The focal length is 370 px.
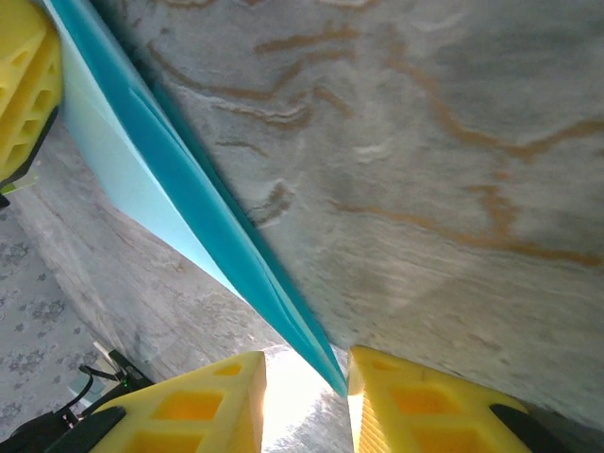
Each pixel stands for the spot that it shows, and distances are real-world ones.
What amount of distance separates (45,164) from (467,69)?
0.269m

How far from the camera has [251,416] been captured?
74 mm

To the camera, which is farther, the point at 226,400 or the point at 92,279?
the point at 92,279

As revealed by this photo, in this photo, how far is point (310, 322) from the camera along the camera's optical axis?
0.098 m

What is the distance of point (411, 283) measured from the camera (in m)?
0.069

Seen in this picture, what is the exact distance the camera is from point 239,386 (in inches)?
2.82

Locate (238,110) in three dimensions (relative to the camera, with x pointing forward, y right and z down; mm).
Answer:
(79, -14, -25)

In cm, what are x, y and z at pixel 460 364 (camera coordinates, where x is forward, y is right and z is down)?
(7.0, 3.0, 2.6)

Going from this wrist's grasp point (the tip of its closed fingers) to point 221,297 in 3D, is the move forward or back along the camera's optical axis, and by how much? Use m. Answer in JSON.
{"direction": "forward", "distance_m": 0.045}

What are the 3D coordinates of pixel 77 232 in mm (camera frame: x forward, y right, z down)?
(274, -169, 4)

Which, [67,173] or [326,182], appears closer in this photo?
[326,182]

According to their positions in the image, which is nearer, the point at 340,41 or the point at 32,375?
the point at 340,41

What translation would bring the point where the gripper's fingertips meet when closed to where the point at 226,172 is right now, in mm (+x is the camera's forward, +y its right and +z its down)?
(0, -20, -49)

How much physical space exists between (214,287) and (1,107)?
8.8 cm

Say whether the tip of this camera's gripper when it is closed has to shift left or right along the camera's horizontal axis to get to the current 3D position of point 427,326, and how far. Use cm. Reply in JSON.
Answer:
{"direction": "right", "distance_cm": 2.3}

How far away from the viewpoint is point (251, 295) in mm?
101

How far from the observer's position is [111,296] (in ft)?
1.013

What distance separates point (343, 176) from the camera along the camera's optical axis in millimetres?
68

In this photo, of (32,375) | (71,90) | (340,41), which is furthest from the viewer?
(32,375)

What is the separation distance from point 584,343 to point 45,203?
36.8cm

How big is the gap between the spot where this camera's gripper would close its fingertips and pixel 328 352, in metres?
0.008

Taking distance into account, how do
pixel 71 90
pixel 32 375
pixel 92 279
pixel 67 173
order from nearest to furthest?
pixel 71 90 → pixel 67 173 → pixel 92 279 → pixel 32 375

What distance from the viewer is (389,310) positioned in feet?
0.252

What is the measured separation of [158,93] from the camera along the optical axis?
0.323ft

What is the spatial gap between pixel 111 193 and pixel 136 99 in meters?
0.085

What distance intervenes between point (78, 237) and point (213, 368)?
0.824ft
